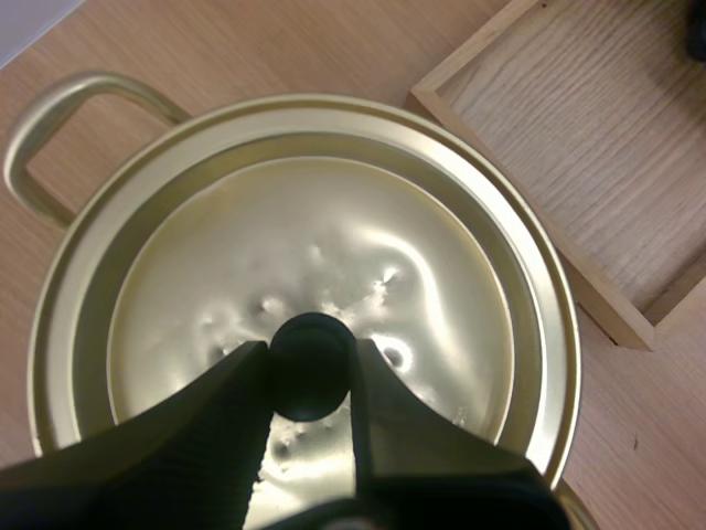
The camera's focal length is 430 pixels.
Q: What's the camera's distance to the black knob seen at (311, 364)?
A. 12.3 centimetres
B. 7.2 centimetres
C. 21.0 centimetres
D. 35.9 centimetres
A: A
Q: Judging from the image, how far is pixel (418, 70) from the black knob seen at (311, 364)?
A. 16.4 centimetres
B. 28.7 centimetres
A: A
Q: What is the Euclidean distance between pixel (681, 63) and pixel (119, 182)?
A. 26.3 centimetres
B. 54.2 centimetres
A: A
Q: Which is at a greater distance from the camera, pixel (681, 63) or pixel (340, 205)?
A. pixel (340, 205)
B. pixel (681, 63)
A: B
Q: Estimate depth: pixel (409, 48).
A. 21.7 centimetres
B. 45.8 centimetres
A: A
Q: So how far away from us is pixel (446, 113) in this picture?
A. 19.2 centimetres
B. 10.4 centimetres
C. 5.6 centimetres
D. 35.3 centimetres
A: A
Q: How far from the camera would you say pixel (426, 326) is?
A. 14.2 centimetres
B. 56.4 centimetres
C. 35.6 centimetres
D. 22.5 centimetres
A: A
